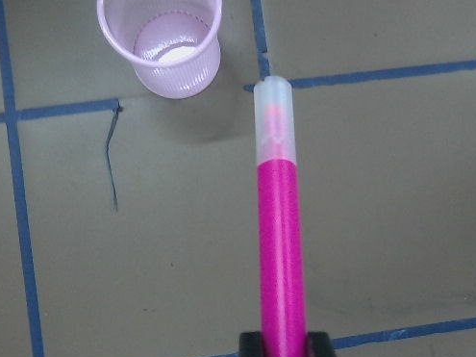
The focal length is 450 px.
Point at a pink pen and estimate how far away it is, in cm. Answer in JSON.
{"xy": [284, 330], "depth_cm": 14.7}
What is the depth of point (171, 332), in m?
0.41
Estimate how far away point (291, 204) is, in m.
0.17
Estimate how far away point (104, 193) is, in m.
0.41
